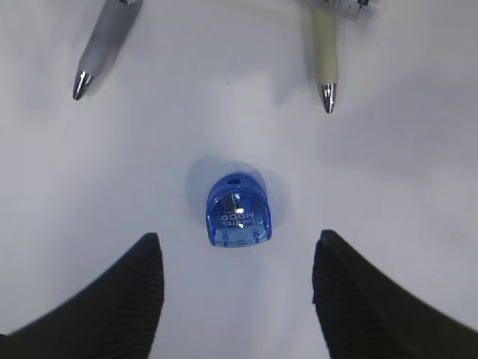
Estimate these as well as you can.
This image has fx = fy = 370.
Question: Would a 8 cm slot accommodate the blue pencil sharpener widthwise? Answer in JSON.
Answer: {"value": true}

